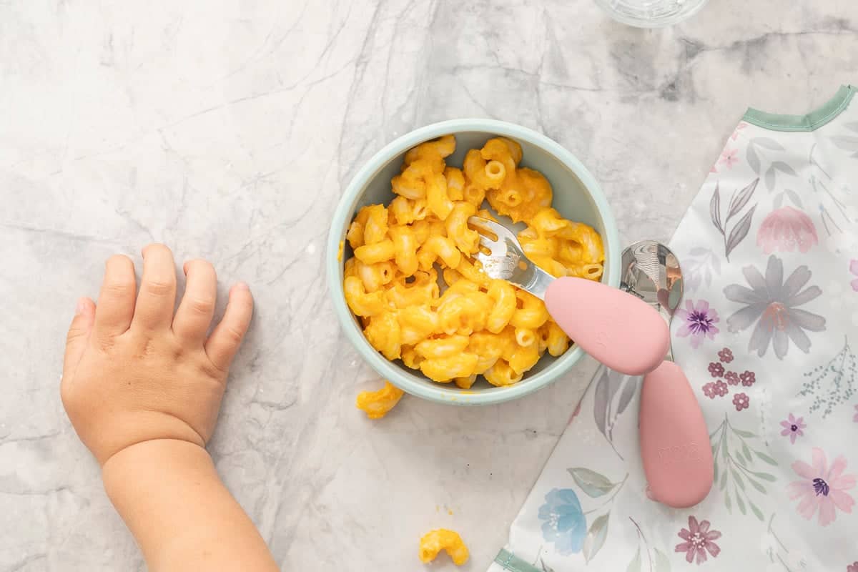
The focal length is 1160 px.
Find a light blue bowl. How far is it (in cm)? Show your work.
Pixel: (565, 201)
Endpoints: (377, 371), (548, 140)
Apparent size = √((548 - 377)² + (371 - 140)²) = 287 px
Actual size ≈ 11.6 cm
Depth = focal length · actual size / apparent size = 1160 · 11.6 / 287 = 46.9 cm
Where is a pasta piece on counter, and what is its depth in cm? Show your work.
Pixel: (443, 544)
Endpoints: (420, 542), (469, 553)
Apparent size = √((469 - 420)² + (553 - 542)²) = 50 px
Actual size ≈ 2.2 cm
Depth = focal length · actual size / apparent size = 1160 · 2.2 / 50 = 51.0 cm
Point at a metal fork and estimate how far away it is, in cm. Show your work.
Pixel: (579, 305)
Endpoints: (467, 223), (661, 358)
Apparent size = √((661 - 467)² + (358 - 223)²) = 236 px
Actual size ≈ 9.1 cm
Depth = focal length · actual size / apparent size = 1160 · 9.1 / 236 = 44.7 cm
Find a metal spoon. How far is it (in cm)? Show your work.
Pixel: (666, 390)
Endpoints: (646, 240), (685, 505)
Apparent size = √((685 - 646)² + (505 - 240)²) = 268 px
Actual size ≈ 11.5 cm
Depth = focal length · actual size / apparent size = 1160 · 11.5 / 268 = 49.8 cm
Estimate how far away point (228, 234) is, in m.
0.52
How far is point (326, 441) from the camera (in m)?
0.52
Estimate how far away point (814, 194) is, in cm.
51.0
